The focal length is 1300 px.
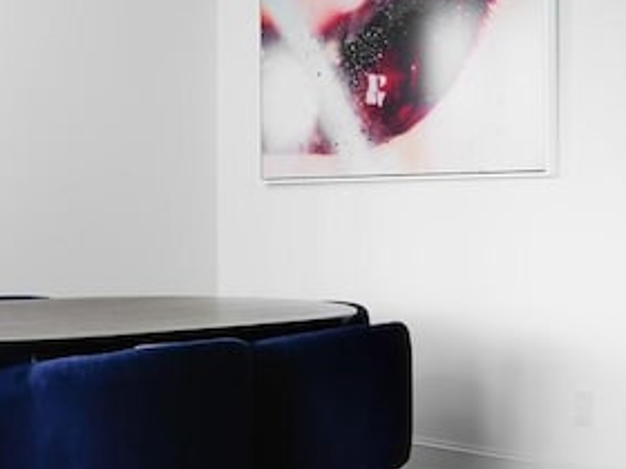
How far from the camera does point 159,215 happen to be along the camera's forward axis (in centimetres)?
529

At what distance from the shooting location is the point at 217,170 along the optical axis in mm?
5507

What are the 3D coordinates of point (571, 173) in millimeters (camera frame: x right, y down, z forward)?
(851, -203, 4287)

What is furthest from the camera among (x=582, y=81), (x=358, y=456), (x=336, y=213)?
(x=336, y=213)

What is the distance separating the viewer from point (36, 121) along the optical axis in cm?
484

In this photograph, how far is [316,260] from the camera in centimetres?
514

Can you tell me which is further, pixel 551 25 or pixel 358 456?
pixel 551 25

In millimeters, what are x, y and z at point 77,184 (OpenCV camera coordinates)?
(-908, -194, 4984)

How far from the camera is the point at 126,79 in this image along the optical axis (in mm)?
5148

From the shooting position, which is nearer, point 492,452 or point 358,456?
point 358,456

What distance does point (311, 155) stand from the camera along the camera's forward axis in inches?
201

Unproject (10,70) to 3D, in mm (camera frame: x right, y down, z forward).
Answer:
(-1114, -604, 4750)

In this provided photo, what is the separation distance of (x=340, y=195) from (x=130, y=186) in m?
0.85

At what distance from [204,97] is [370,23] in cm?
91

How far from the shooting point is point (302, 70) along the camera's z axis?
16.8ft

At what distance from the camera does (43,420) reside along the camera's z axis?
108 inches

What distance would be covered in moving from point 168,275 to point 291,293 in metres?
0.52

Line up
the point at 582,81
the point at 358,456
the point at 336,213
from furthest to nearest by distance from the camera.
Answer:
the point at 336,213, the point at 582,81, the point at 358,456

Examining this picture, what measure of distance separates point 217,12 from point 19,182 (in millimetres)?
1229

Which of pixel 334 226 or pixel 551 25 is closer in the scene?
pixel 551 25

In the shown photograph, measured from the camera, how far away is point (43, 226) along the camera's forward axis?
4.88 m

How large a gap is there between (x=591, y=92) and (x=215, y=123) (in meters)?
1.83

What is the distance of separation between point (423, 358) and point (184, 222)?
123 cm
